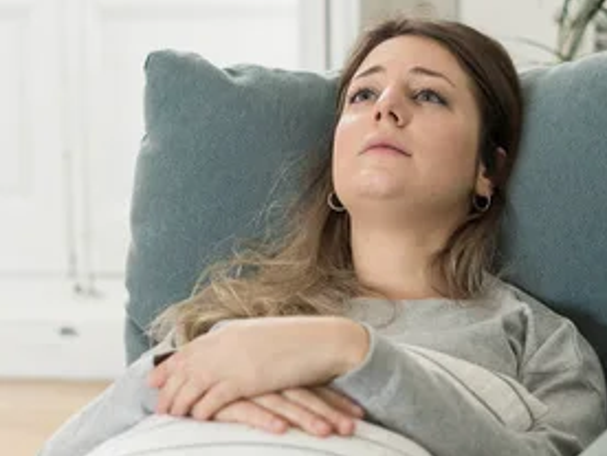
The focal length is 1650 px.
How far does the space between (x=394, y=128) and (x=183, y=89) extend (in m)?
0.26

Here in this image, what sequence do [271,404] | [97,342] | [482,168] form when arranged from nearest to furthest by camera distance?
1. [271,404]
2. [482,168]
3. [97,342]

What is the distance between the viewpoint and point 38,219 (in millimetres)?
3699

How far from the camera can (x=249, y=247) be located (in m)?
1.79

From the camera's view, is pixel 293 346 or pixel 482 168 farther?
pixel 482 168

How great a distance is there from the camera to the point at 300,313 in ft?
5.52

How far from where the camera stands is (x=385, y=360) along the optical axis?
139cm

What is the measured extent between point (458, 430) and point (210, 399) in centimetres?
21

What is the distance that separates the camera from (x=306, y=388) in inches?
55.8

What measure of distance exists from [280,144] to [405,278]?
8.1 inches

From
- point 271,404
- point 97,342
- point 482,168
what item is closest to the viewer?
point 271,404

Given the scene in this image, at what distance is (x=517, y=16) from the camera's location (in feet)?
10.5

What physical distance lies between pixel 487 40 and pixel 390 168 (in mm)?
209

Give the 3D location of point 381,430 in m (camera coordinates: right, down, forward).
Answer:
(0.06, 0.17, 1.37)

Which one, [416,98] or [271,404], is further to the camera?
[416,98]

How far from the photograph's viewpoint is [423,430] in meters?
1.38

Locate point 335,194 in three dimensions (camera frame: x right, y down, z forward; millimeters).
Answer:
(35, -36, 1796)

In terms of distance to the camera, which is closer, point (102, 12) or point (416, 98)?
point (416, 98)

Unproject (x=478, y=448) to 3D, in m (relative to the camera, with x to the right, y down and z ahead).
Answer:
(0.15, 0.18, 1.39)

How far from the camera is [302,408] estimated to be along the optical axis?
1.39 meters

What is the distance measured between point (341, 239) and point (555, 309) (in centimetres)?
25

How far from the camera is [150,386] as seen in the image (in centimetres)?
149

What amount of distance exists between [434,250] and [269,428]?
1.49 feet
